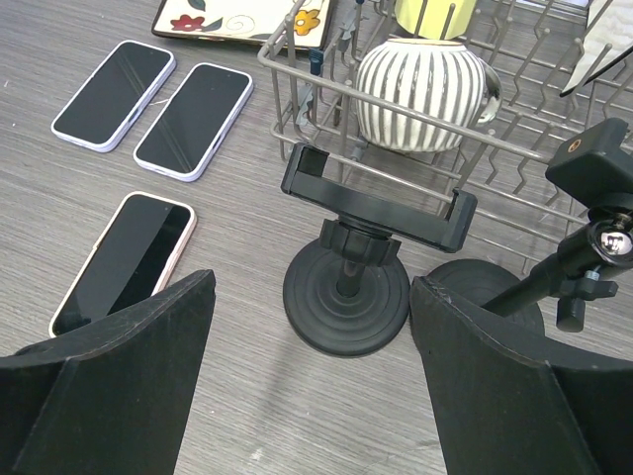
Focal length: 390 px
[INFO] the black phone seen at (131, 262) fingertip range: 25.7 centimeters
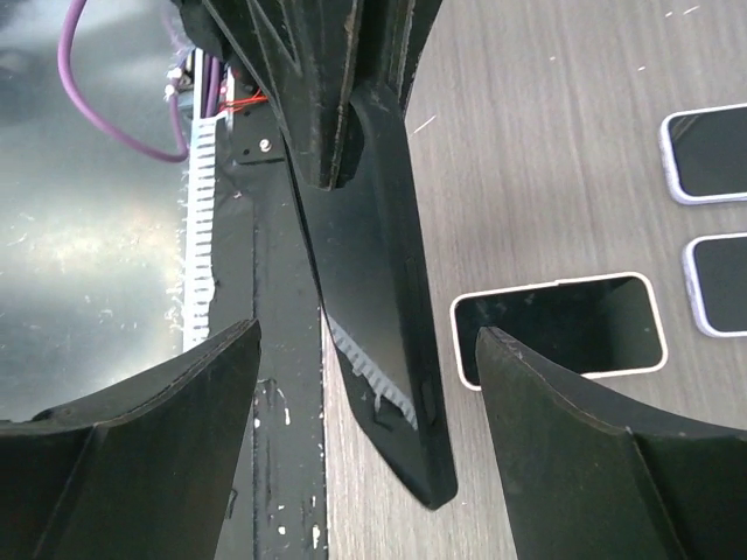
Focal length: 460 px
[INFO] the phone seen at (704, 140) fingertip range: 35.0 centimeters
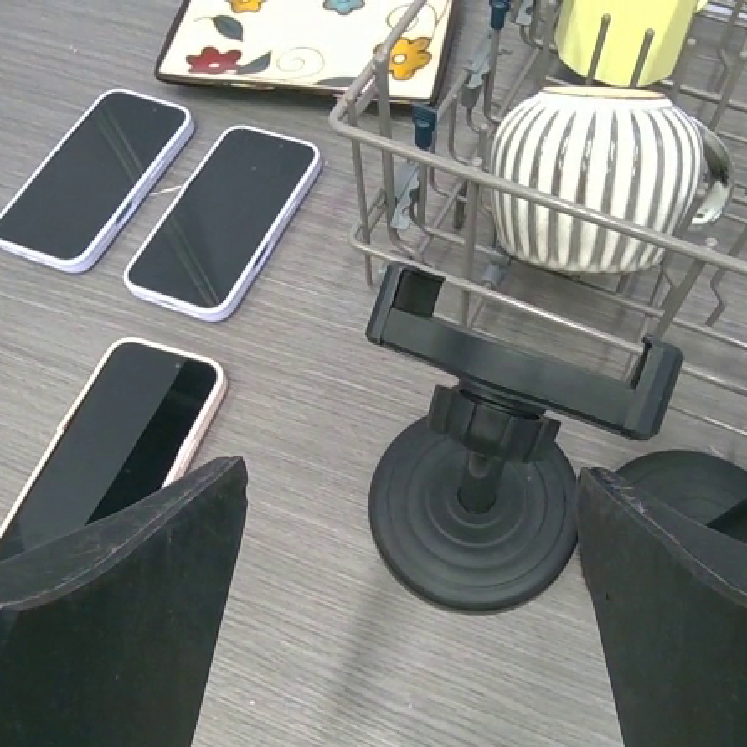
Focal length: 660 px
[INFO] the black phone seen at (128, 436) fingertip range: 26.3 centimeters
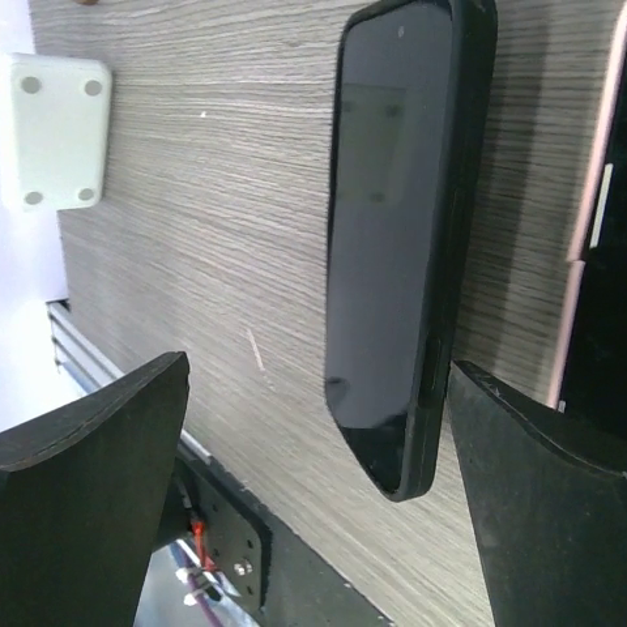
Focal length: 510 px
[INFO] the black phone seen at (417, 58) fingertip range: 9.1 centimeters
